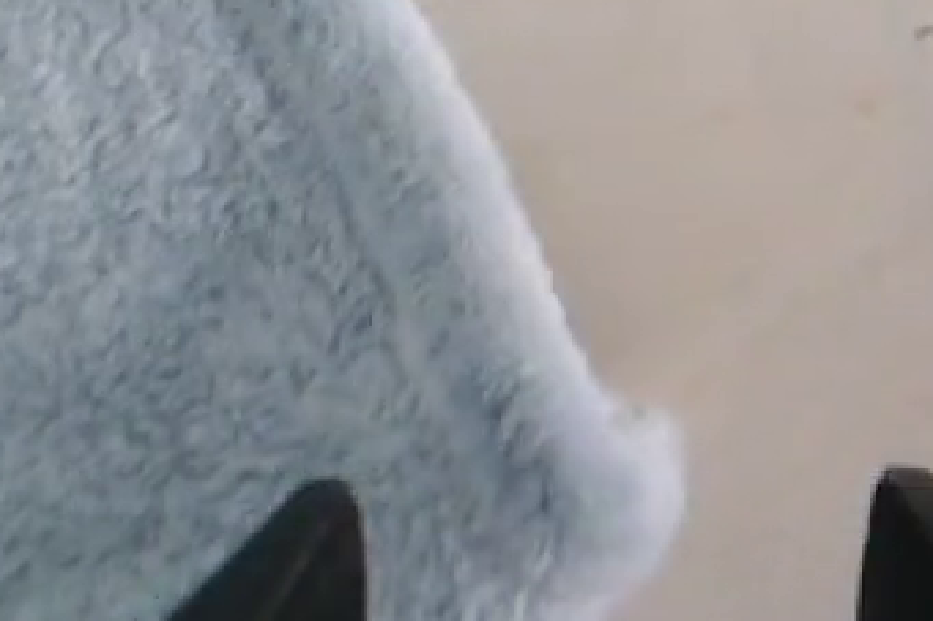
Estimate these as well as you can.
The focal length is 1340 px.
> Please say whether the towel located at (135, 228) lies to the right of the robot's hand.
No.
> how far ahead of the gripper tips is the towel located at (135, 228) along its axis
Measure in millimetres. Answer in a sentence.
Counting only the direction the gripper points, the towel located at (135, 228) is ahead of the jaw tips by 66 millimetres.
